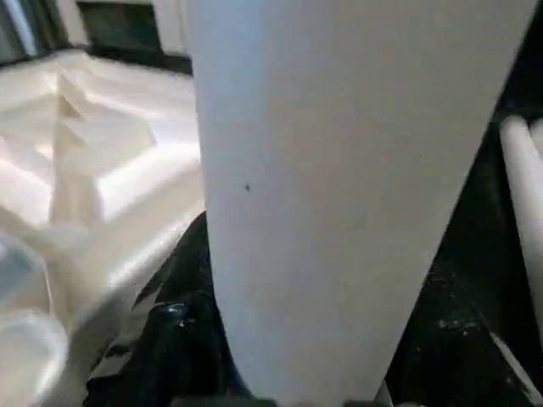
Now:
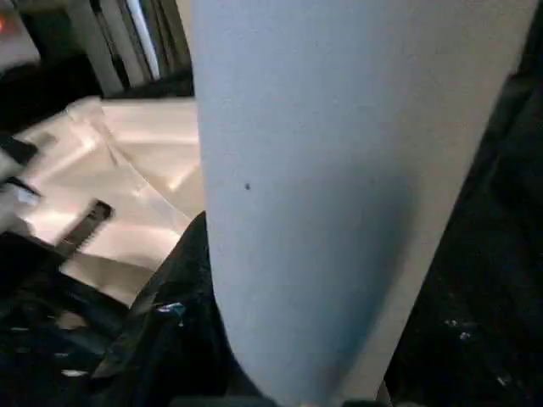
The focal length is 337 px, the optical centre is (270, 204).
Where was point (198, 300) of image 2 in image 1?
on the gripper
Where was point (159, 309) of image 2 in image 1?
on the gripper
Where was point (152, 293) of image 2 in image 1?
on the gripper
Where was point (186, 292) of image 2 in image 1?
on the gripper
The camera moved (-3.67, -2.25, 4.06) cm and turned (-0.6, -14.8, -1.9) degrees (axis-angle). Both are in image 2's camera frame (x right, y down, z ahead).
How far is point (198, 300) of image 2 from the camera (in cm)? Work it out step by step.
Same point in image 1: it moves with the camera, so can't triangulate
Depth ≈ 6.5 cm
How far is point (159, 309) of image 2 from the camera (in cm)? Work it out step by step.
Same point in image 1: it moves with the camera, so can't triangulate
Depth ≈ 6.2 cm
